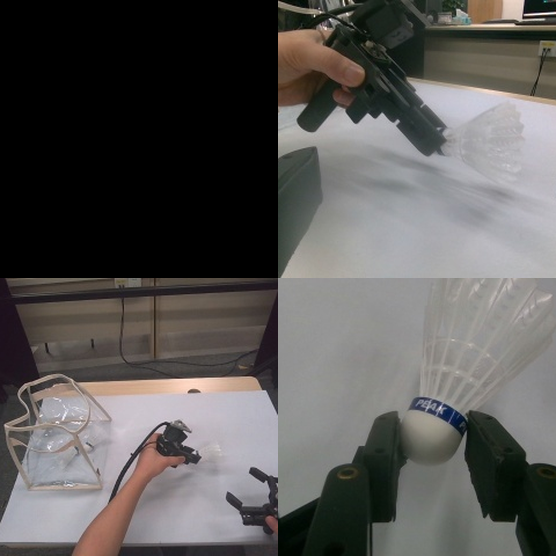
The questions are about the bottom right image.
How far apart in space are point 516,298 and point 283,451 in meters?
0.124

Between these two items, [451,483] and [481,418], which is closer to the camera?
[481,418]

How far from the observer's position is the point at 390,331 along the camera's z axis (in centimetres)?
18.0

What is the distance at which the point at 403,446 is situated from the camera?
0.313ft

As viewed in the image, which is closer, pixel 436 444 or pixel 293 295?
pixel 436 444

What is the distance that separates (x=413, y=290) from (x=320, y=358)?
0.105 m

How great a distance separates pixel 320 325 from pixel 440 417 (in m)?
0.120

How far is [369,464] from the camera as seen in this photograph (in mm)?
73

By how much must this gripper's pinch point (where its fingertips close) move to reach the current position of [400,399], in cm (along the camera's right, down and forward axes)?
(-1.7, -1.9, 4.2)

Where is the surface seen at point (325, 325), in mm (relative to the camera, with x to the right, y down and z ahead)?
(-62, -62, 166)

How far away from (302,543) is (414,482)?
79 millimetres

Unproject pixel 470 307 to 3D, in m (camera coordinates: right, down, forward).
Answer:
(0.020, -0.042, 0.097)

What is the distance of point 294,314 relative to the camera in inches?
6.42

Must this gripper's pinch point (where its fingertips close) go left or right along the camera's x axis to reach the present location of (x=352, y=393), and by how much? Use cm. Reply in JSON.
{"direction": "left", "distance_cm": 4.4}

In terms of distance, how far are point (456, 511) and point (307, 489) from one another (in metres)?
0.077

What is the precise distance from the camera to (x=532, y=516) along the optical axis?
0.224 feet

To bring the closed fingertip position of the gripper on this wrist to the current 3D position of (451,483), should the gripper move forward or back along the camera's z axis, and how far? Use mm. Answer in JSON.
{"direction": "forward", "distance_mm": 27}

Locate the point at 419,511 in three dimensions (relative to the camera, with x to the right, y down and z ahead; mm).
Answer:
(1, 48, 129)

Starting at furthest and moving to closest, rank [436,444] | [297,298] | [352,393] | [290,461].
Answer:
[297,298]
[352,393]
[290,461]
[436,444]

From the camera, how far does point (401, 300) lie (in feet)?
0.652

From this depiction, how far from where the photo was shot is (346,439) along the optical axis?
5.30 inches

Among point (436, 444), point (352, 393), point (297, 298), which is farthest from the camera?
point (297, 298)

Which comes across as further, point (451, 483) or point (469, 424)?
point (451, 483)

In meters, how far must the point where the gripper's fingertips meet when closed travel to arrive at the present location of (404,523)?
0.048

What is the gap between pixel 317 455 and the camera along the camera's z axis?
0.127 meters

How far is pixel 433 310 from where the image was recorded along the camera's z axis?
0.345ft

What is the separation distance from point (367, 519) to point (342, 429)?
0.295 feet
